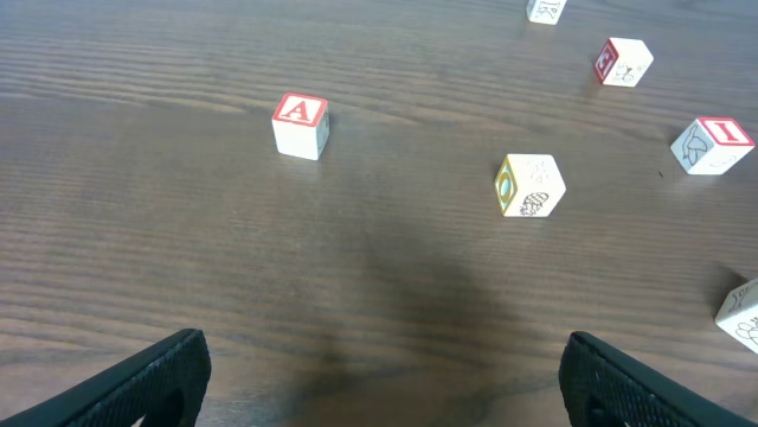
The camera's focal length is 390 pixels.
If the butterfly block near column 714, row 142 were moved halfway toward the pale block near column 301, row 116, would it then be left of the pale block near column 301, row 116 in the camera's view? no
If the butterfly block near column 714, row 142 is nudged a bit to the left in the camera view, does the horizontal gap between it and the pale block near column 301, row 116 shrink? yes
